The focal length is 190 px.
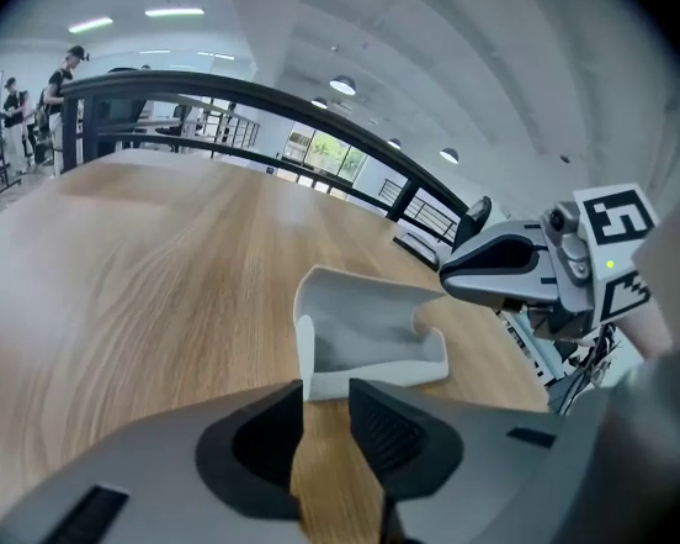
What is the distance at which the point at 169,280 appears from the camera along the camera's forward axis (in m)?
0.124

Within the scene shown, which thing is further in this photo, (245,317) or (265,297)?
(265,297)

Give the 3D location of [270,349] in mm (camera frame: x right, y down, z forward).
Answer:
(-52, 59, 127)

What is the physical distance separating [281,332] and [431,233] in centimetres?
111.7

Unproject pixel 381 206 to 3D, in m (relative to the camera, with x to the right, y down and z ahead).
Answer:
(0.203, -0.320, 0.889)

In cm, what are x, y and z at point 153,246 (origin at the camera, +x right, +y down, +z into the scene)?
(-19.1, -3.1, 13.9)

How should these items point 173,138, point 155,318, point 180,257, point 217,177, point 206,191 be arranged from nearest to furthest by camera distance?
point 155,318 → point 180,257 → point 206,191 → point 217,177 → point 173,138

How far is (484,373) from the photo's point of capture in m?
0.232

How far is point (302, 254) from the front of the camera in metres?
0.252

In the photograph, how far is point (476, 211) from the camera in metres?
0.783

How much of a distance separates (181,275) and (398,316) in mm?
234

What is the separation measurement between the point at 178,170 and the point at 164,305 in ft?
1.272

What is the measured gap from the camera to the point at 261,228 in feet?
0.844

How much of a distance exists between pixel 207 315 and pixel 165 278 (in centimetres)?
5.7

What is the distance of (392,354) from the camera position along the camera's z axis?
0.177 m

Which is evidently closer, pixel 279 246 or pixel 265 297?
pixel 265 297

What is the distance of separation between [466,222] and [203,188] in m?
0.953

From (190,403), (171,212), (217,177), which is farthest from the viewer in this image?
(217,177)

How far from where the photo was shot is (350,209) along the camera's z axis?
58.5cm

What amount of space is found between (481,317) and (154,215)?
662 millimetres

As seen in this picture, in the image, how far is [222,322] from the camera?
0.124m

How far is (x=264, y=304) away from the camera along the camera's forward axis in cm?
15.8

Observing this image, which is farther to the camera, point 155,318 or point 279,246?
point 279,246
